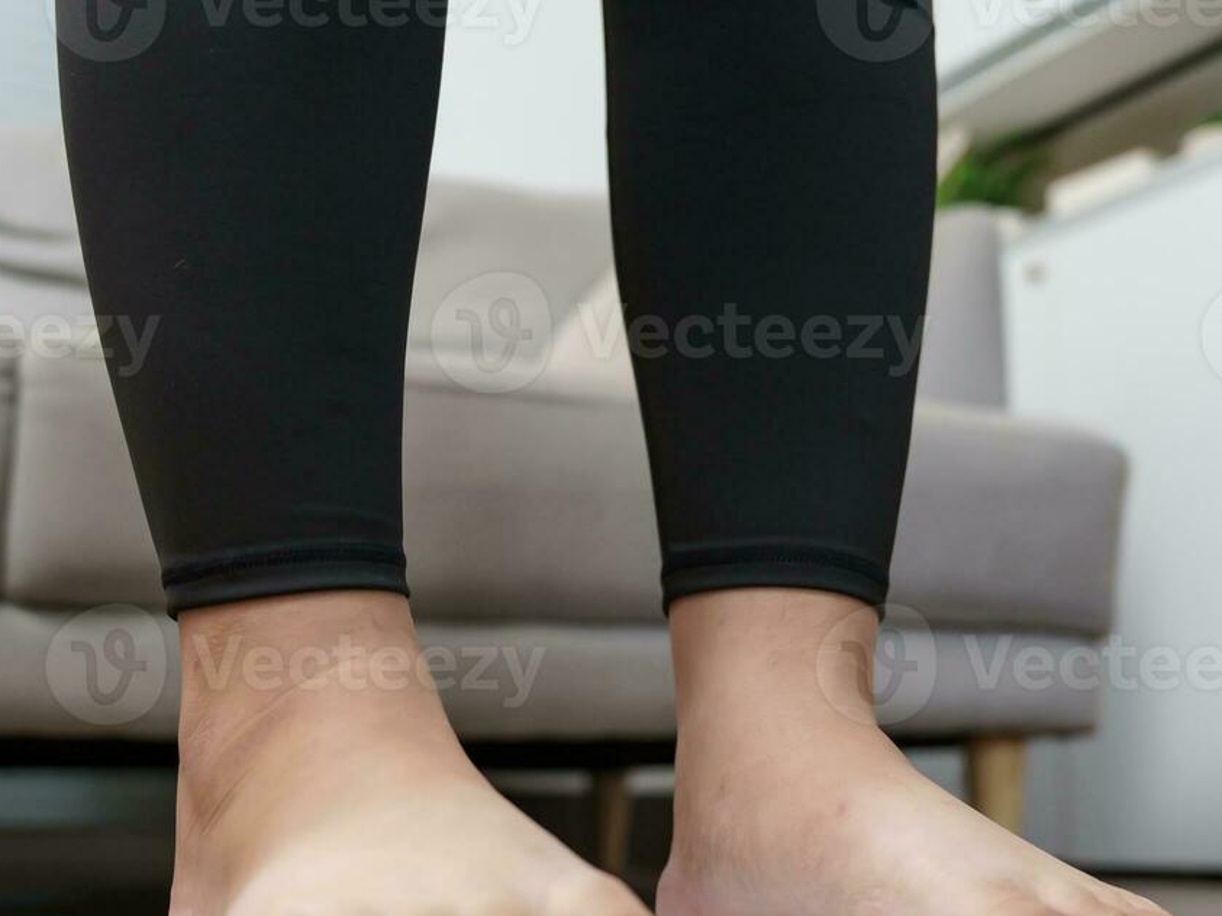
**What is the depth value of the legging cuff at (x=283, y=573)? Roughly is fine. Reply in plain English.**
0.8 m from the camera.

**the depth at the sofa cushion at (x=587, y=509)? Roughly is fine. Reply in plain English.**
Depth: 1.6 m.

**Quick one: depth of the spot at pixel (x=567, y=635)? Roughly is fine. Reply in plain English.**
I'd estimate 1.6 m.

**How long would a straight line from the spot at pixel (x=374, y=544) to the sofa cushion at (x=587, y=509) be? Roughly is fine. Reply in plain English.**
About 0.8 m, straight-line.

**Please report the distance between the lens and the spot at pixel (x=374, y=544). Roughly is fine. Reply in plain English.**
The camera is 0.8 m from the spot at pixel (x=374, y=544).

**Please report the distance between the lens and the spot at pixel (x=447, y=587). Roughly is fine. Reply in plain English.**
1.5 m.

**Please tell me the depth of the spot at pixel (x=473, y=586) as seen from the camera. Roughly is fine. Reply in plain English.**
1.5 m.

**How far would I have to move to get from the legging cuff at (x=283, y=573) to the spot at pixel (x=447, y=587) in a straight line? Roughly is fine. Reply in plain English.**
Roughly 0.7 m in a straight line.

